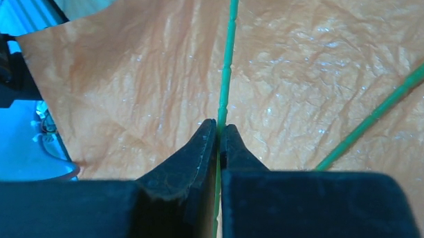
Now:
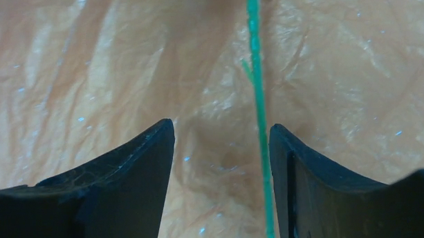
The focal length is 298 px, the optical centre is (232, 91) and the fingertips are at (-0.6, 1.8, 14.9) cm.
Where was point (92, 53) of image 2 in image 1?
[192, 16]
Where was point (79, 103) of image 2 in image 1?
[189, 47]
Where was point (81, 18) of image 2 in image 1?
[185, 1]
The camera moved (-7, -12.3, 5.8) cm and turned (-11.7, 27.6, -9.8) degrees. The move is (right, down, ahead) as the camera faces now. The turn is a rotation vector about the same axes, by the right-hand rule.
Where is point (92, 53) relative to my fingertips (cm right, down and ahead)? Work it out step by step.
In image 1: (192, 16)
Lens distortion: small
Corrected for the turn = (192, 16) rotated by (11.7, -27.6, 9.8) degrees = (35, -101)
Parallax in y = -101 - 53 = -154 px
Pixels from centre = -101 - 91 = -192 px
Depth = (focal length * move down - pixels from centre * move ahead) / parallax = (298 * (-12.3) - (-192) * 5.8) / (-154) = (-3665.4 - (-1113.6)) / (-154) = -2551.8 / (-154) = 16.6 cm
Right of the camera = (x - centre x) * depth / focal length = (92 - 232) * 16.6 / 298 = -7.8 cm
Down from the camera = (y - centre y) * depth / focal length = (53 - 91) * 16.6 / 298 = -2.1 cm
Offset = (right, down, depth) - fingertips = (-7.8, -2.1, 16.6) - (-0.6, 1.8, 14.9) = (-7.2, -3.9, 1.7) cm
Between the fingers? no
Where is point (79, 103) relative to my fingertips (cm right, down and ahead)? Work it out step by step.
In image 1: (189, 47)
Lens distortion: small
Corrected for the turn = (189, 47) rotated by (11.7, -27.6, 9.8) degrees = (26, -60)
Parallax in y = -60 - 103 = -163 px
Pixels from centre = -60 - 91 = -151 px
Depth = (focal length * move down - pixels from centre * move ahead) / parallax = (298 * (-12.3) - (-151) * 5.8) / (-163) = (-3665.4 - (-875.8)) / (-163) = -2789.6 / (-163) = 17.1 cm
Right of the camera = (x - centre x) * depth / focal length = (79 - 232) * 17.1 / 298 = -8.8 cm
Down from the camera = (y - centre y) * depth / focal length = (103 - 91) * 17.1 / 298 = 0.7 cm
Offset = (right, down, depth) - fingertips = (-8.8, 0.7, 17.1) - (-0.6, 1.8, 14.9) = (-8.2, -1.1, 2.2) cm
Between the fingers? no
